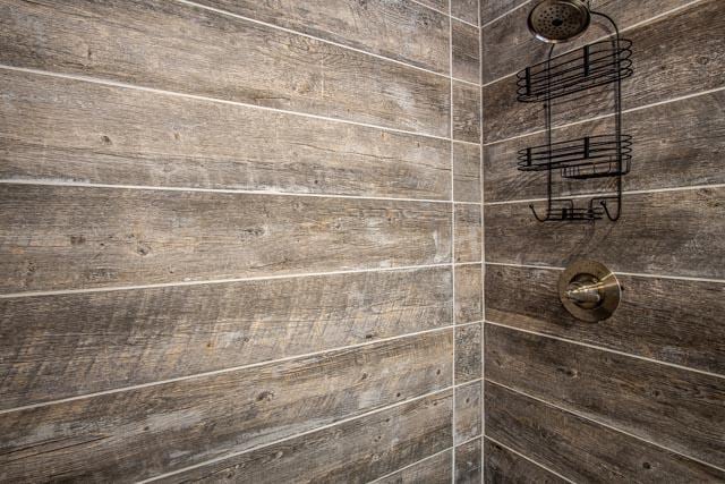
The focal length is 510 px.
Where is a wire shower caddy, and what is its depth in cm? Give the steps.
Position in the image: (580, 149)
Edges: (576, 221), (591, 13)
Size in the image = sqrt((591 - 576)^2 + (221 - 13)^2) = 209 px
Physical size: about 53.6 cm
Depth = focal length * physical size / size in the image = 510 * 53.6 / 209 = 130.8 cm
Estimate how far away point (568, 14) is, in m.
1.132
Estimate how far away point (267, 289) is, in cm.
120.3
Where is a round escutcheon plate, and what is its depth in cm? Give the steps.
Position in the image: (589, 290)
Edges: (565, 269), (613, 313)
Size in the image = sqrt((613 - 565)^2 + (313 - 269)^2) = 65 px
Physical size: about 16.3 cm
Depth = focal length * physical size / size in the image = 510 * 16.3 / 65 = 127.9 cm
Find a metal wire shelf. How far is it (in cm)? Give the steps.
Position in the image: (576, 71)
Edges: (517, 90), (631, 53)
Size in the image = sqrt((631 - 517)^2 + (90 - 53)^2) = 120 px
Physical size: about 31.1 cm
Depth = focal length * physical size / size in the image = 510 * 31.1 / 120 = 132.2 cm
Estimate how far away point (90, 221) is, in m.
1.018
